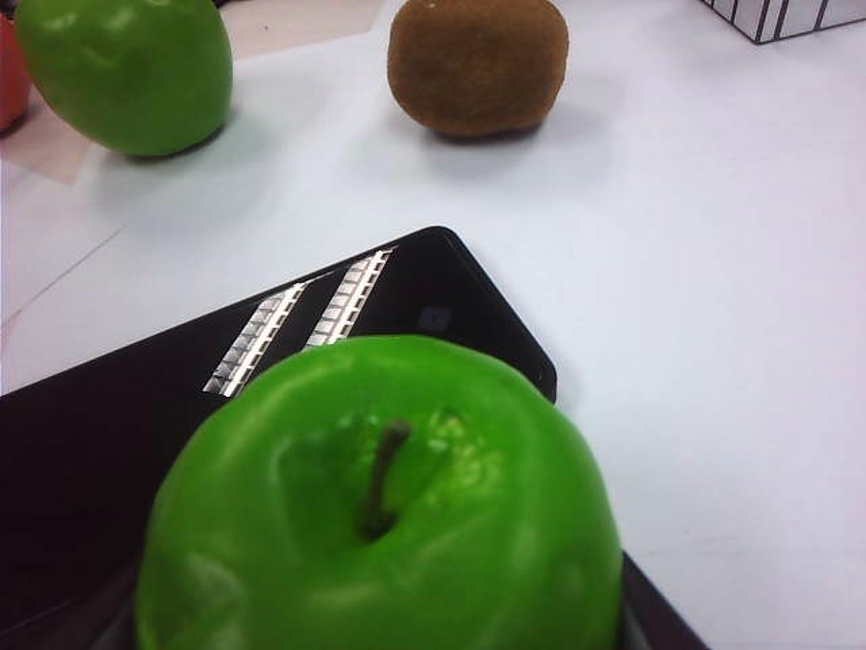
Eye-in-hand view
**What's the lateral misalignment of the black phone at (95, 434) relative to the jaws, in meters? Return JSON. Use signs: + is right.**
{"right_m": -0.089}

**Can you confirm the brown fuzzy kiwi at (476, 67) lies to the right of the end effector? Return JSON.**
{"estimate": true}

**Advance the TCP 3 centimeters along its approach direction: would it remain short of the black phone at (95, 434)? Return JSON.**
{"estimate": true}

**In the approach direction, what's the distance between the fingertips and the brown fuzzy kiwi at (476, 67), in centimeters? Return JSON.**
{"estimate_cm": 17.6}

